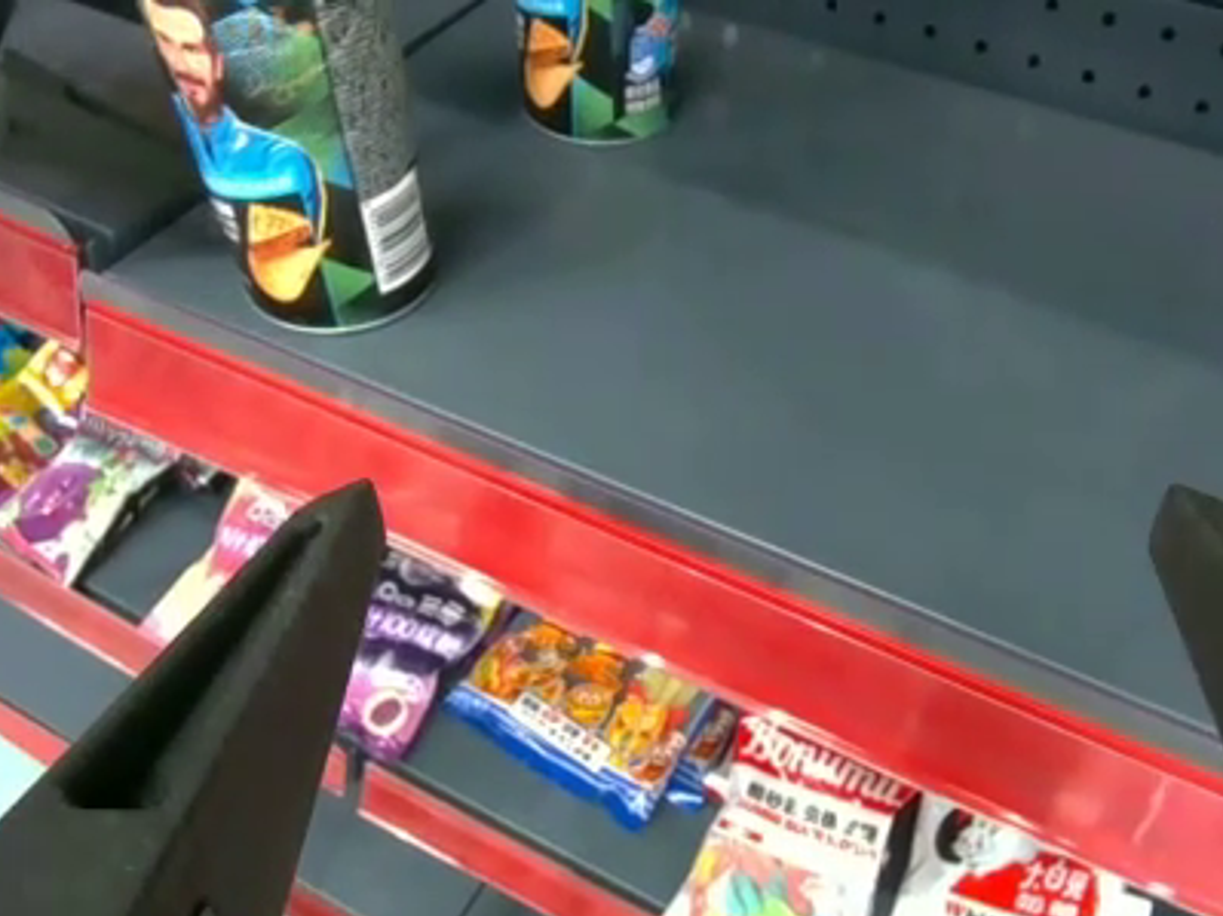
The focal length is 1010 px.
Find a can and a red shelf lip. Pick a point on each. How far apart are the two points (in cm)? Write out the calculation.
Can: pixel (283, 65), depth: about 25.3 cm
Red shelf lip: pixel (1150, 813), depth: about 25.0 cm
Difference across the image: about 28.9 cm
Depth difference = 25.3 - 25.0 = 0.3 cm
Distance = sqrt(difference across the image^2 + depth difference^2) = sqrt(28.9^2 + 0.3^2) = 28.9 cm
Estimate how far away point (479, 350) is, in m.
0.321
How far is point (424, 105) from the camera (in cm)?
41.9
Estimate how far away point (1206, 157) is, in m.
0.424
